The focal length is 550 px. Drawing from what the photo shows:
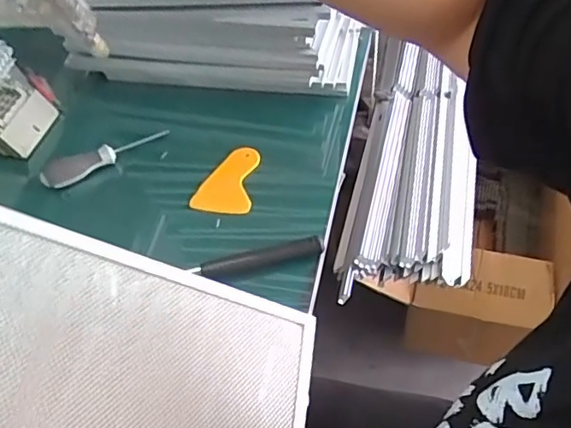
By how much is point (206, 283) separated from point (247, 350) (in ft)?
0.25

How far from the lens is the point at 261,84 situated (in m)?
0.75

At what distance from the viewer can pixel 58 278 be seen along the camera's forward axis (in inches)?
18.02

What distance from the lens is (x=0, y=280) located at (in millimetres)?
435

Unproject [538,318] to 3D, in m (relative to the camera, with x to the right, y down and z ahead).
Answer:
(0.432, 0.178, 0.899)

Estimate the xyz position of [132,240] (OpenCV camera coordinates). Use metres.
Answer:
(-0.275, 0.053, 1.030)

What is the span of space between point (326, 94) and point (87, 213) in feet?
1.53

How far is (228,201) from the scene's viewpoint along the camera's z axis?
2.186 ft

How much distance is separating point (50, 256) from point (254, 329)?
18.7 cm

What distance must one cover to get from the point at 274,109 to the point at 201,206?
0.634 feet

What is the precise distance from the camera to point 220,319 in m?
0.52

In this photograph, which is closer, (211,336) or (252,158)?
(211,336)

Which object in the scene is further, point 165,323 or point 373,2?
point 165,323

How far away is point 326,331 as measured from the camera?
49.64 inches

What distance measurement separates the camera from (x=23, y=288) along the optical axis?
0.44 meters

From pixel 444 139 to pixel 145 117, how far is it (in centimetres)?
42.6

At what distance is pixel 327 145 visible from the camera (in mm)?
807

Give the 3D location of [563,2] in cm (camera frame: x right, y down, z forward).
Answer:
(14.2, -10.6, 28.4)

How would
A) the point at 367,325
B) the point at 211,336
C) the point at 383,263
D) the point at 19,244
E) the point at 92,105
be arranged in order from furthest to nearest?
the point at 367,325 > the point at 92,105 > the point at 383,263 > the point at 211,336 > the point at 19,244

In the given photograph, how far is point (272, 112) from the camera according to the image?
779 millimetres

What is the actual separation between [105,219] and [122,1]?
1.367ft

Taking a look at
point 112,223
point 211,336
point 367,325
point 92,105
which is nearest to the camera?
point 211,336

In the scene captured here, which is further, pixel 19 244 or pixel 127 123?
pixel 127 123
